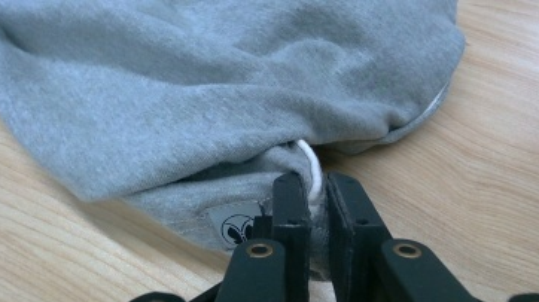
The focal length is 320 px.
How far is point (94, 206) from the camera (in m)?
0.15
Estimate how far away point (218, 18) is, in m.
0.15
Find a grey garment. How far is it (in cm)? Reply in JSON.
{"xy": [346, 72], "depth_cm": 14.2}
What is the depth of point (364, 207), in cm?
8.4
